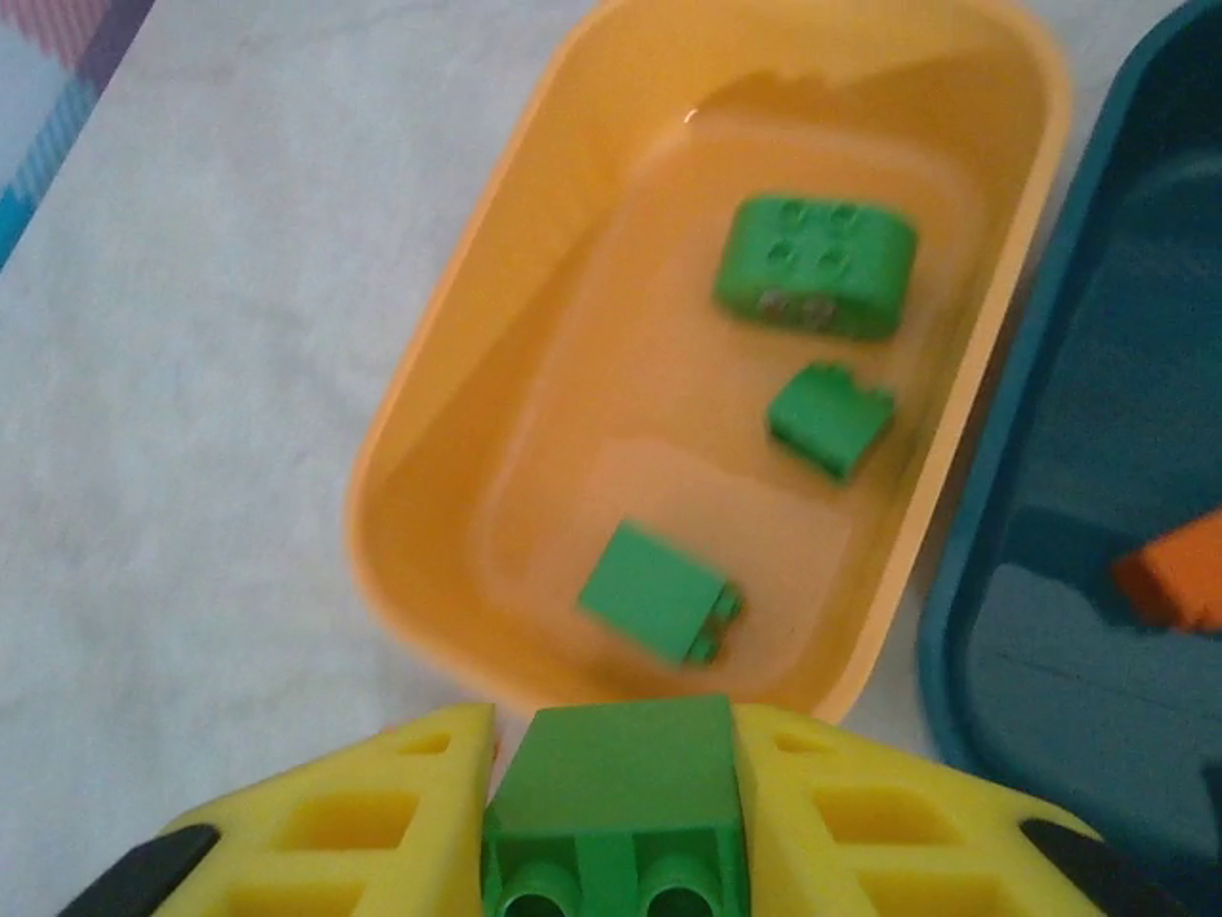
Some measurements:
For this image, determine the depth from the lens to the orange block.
I'd say 192 millimetres.
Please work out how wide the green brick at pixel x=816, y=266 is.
Best guess: 58 millimetres.
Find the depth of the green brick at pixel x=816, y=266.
That's 233 millimetres.
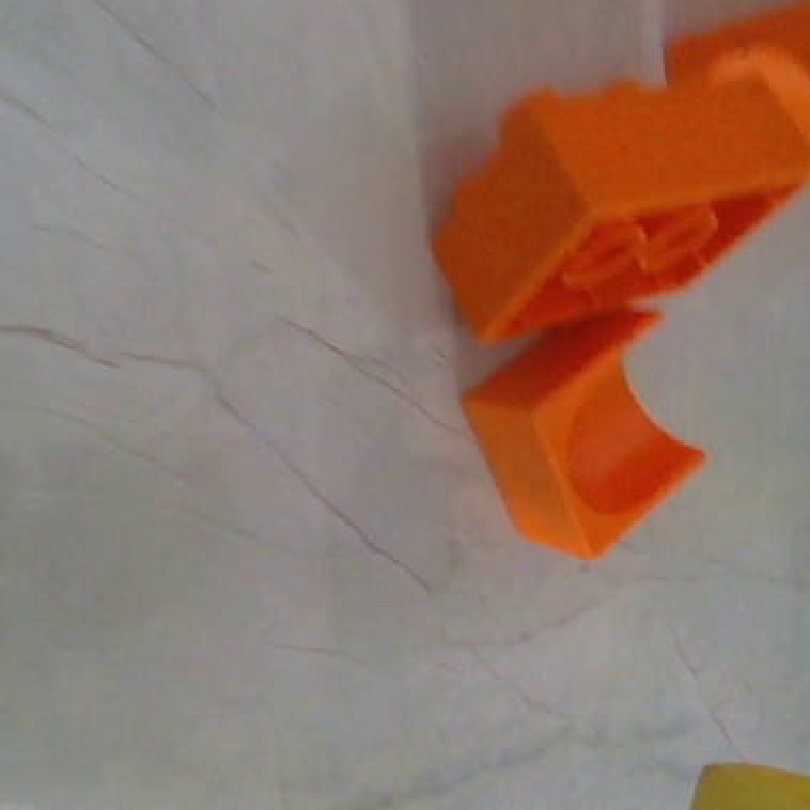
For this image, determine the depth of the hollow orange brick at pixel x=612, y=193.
I'd say 108 millimetres.
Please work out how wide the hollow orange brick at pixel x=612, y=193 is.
Best guess: 57 millimetres.
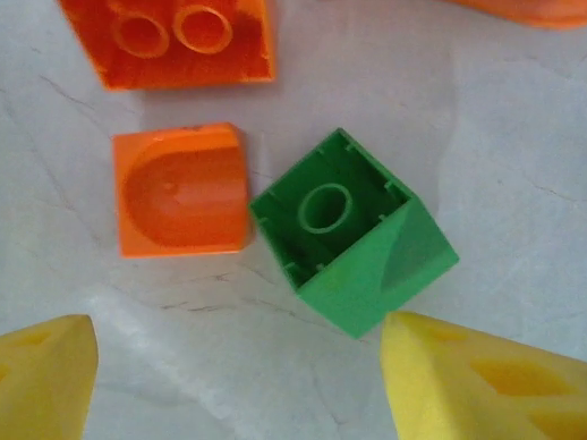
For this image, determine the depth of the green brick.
I'd say 89 millimetres.
